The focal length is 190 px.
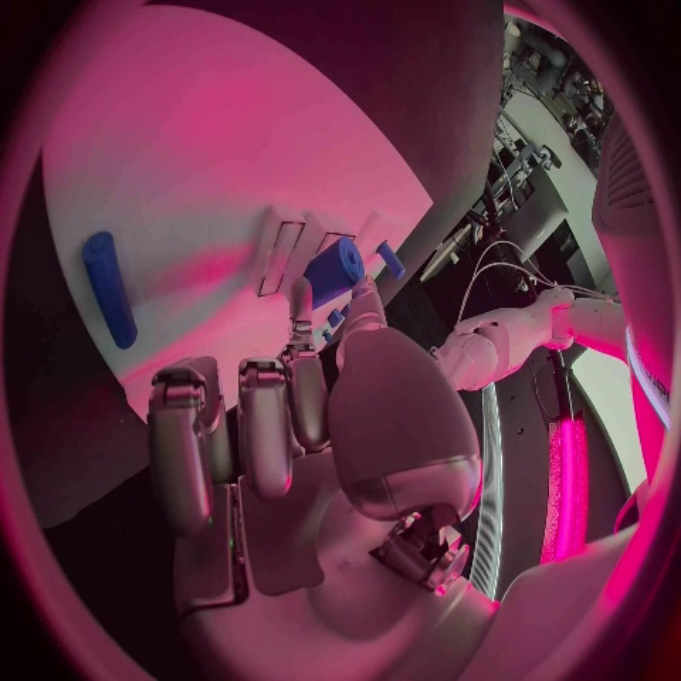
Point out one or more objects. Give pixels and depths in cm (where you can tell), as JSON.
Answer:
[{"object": "longer blue bar", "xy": [108, 290]}, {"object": "short blue cylinder", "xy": [335, 268], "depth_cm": 12.1}]

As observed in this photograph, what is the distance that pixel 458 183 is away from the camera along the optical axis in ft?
0.89

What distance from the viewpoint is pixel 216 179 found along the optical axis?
0.06 m

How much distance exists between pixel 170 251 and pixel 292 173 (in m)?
0.07

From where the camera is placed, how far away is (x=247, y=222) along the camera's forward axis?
94mm

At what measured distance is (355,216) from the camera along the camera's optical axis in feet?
0.52

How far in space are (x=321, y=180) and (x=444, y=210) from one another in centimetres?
36.9

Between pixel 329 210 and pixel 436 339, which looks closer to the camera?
pixel 329 210

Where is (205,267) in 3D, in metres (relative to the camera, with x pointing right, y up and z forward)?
(-0.077, 0.034, 0.094)

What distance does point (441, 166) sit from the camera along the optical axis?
0.618 ft

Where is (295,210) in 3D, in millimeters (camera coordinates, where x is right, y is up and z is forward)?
(-25, 65, 109)

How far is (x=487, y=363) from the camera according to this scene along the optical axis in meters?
0.27

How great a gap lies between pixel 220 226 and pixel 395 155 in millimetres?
140

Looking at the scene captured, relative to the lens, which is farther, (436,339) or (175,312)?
(436,339)

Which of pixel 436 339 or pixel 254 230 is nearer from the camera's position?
pixel 254 230

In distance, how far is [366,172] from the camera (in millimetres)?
124

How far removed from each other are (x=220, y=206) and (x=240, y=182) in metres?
0.01

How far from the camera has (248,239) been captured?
0.10 metres
